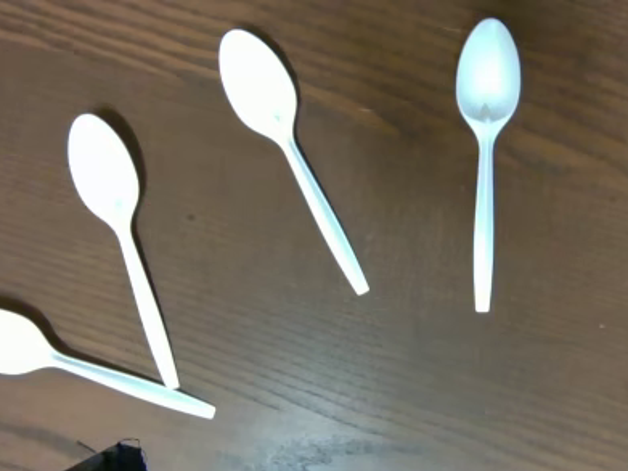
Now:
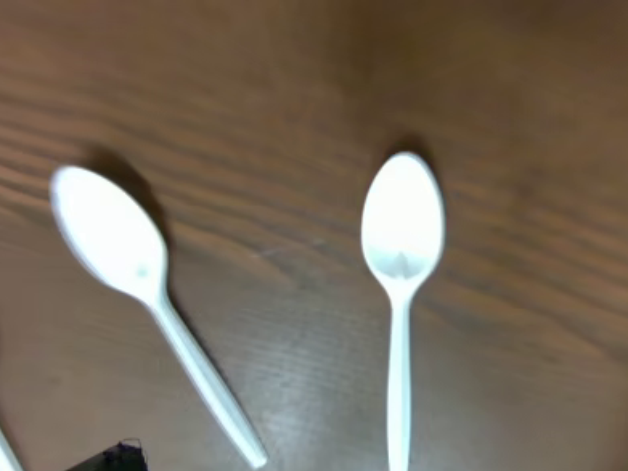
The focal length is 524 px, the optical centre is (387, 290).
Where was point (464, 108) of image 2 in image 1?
out of view
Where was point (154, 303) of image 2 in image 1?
[285, 143]
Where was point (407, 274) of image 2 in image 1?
[491, 119]
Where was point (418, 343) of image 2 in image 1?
[499, 183]
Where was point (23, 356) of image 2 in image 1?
[169, 194]
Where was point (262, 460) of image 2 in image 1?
[364, 288]
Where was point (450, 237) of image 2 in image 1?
[525, 90]
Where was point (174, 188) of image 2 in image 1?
[305, 56]
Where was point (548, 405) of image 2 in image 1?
[610, 240]
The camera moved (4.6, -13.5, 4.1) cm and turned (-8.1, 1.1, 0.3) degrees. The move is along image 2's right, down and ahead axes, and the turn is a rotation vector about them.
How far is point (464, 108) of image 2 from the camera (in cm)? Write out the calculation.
Same point in image 1: out of view, so can't triangulate
Estimated depth ~ 24.4 cm
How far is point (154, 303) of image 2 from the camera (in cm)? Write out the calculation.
Same point in image 1: (285, 143)
Lens distortion: small
With the camera's turn undone = (285, 143) rotated by (8.1, -1.1, -0.3) degrees = (268, 59)
Shift in y = 59 - 303 = -244 px
Pixels from centre = 59 - 290 = -231 px
Depth = (focal length * move down - pixels from centre * move ahead) / shift = (524 * (-13.5) - (-231) * 4.1) / (-244) = (-7074 - (-947.1)) / (-244) = -6126.9 / (-244) = 25.1 cm
